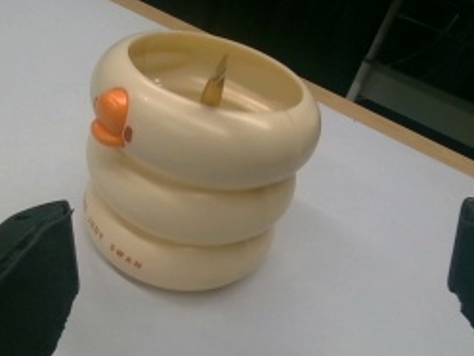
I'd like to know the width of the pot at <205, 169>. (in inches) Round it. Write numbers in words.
four inches

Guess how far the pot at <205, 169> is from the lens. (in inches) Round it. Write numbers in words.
six inches

